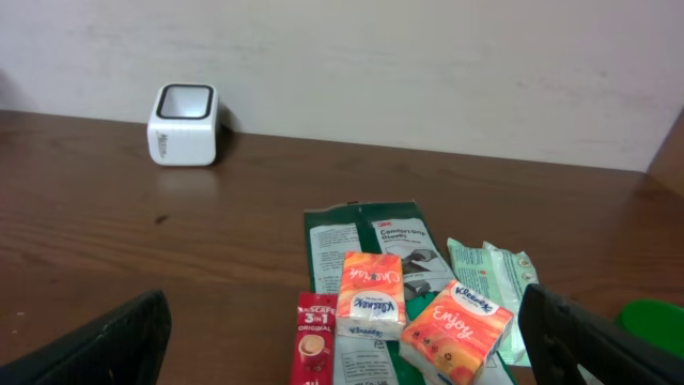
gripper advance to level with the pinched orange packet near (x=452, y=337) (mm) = 103
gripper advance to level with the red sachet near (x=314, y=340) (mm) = 115
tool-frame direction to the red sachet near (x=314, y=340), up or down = down
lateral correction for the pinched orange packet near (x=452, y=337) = right
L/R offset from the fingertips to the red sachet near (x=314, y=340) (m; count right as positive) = -0.018
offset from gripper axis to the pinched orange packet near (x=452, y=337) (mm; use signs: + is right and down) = (78, 119)
